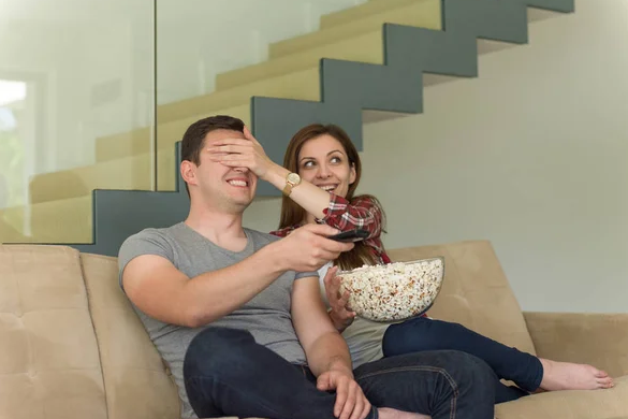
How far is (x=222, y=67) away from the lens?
334 centimetres

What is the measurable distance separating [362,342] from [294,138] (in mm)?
676

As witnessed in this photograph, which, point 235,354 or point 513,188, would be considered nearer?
point 235,354

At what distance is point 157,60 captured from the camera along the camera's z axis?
3192mm

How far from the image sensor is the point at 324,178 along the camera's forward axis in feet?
8.73

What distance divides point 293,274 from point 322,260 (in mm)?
522

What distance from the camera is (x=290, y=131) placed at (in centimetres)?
336

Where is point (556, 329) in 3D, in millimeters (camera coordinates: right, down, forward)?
(732, 361, 2841)

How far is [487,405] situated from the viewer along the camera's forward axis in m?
1.88

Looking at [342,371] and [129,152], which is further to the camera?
[129,152]

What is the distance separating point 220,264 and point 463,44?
6.63ft

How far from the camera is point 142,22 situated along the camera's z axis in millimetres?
3180

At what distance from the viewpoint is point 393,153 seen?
215 inches

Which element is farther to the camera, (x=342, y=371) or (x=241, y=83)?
(x=241, y=83)

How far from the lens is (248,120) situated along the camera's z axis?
329 centimetres

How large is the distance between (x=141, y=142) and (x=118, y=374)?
4.12ft

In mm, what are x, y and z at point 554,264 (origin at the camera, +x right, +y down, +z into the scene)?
(1282, 295, 5017)

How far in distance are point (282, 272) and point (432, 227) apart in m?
3.63

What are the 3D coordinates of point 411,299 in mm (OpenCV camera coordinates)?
(203, 186, 1955)

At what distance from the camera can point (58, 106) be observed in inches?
119

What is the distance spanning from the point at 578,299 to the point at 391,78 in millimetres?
1938

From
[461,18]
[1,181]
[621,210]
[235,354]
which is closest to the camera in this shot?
[235,354]

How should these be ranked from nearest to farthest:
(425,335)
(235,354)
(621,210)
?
(235,354) < (425,335) < (621,210)
